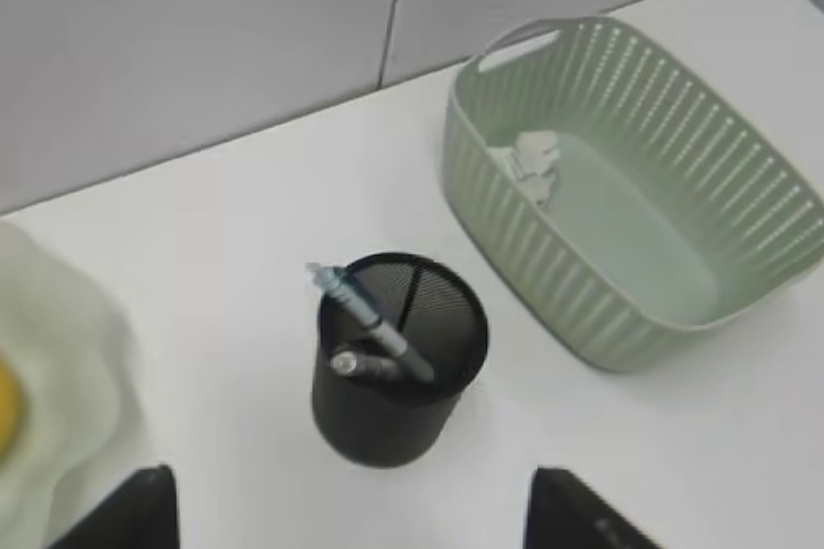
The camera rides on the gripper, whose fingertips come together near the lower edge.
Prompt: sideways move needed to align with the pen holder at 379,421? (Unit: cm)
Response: Right: 2.0 cm

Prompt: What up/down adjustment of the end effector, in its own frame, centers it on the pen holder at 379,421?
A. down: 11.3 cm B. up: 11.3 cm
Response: A

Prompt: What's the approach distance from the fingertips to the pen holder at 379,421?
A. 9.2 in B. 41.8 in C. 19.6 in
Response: A

